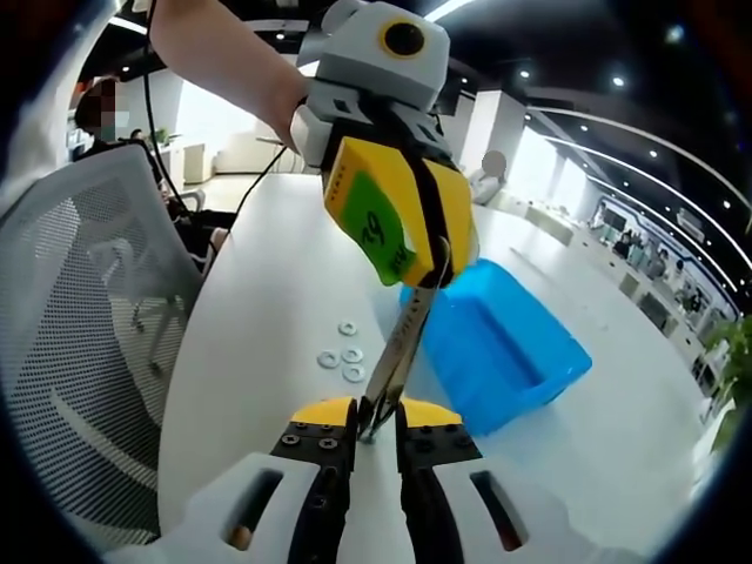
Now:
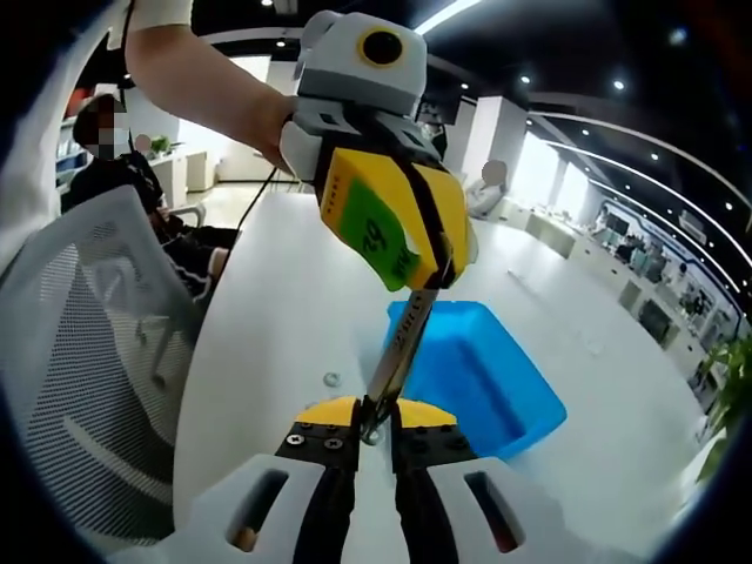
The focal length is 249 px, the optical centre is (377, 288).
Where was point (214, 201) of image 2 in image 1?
[211, 191]
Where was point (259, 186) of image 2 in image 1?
[255, 177]
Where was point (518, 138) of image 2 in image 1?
[517, 131]
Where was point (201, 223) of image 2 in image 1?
[200, 208]
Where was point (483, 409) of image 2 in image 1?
[505, 363]
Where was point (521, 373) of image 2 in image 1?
[539, 324]
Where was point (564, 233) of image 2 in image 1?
[562, 225]
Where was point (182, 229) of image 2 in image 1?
[181, 213]
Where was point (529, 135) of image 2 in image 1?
[527, 130]
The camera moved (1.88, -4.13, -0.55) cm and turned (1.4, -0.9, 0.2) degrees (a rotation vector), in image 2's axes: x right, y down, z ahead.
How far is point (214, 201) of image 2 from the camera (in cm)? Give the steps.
Match in image 1: (211, 191)
Lens distortion: too large to triangulate
Depth by eye ~ 271.0 cm
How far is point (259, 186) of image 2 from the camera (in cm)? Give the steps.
Match in image 1: (255, 177)
Lens distortion: too large to triangulate
Depth by eye ~ 359.0 cm
